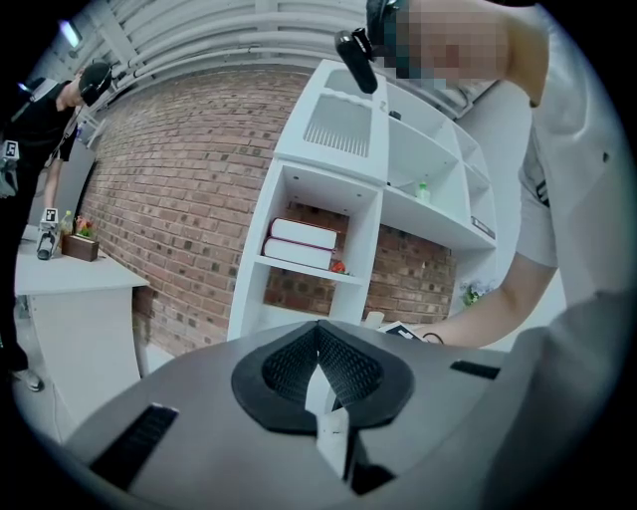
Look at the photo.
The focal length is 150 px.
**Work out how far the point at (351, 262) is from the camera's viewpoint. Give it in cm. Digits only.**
45.8

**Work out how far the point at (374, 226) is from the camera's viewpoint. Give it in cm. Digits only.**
35.5

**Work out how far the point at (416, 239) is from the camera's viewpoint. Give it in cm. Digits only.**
71.4

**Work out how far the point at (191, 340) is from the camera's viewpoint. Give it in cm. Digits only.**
53.6

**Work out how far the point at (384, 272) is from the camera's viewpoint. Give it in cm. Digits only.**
67.7

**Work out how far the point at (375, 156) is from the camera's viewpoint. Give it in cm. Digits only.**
35.4

